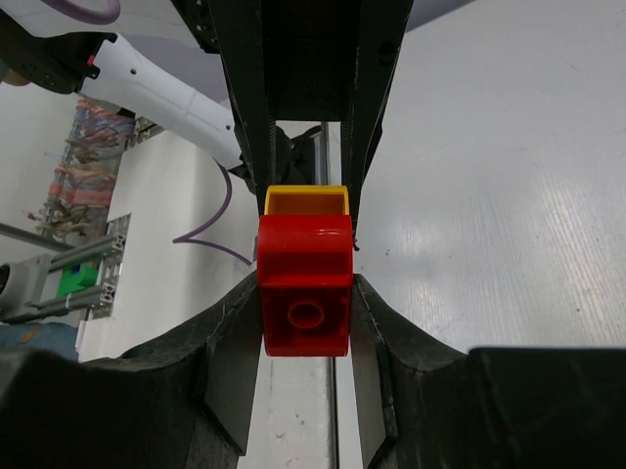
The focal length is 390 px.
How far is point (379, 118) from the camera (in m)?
0.163
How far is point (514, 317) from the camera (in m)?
0.416
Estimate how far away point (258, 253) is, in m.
0.126
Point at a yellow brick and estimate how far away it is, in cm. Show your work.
Position in the image: (306, 201)
Opposite edges: (266, 199), (348, 199)
Size in the image = 348 - 266 = 82 px
Physical size ≈ 3.2 cm
Distance = focal length · physical size / size in the image = 390 · 3.2 / 82 = 15.2 cm
